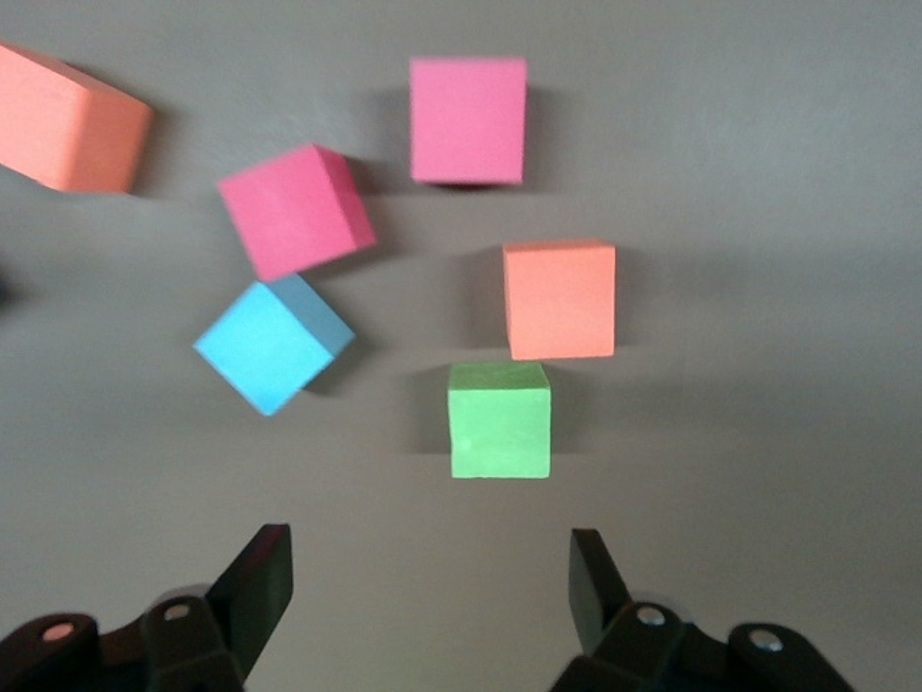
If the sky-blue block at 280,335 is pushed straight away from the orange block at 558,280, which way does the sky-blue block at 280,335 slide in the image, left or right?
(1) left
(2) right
(1)
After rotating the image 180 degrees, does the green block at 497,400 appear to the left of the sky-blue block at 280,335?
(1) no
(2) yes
(2)
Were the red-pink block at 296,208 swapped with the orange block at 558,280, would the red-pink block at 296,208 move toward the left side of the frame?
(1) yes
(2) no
(2)
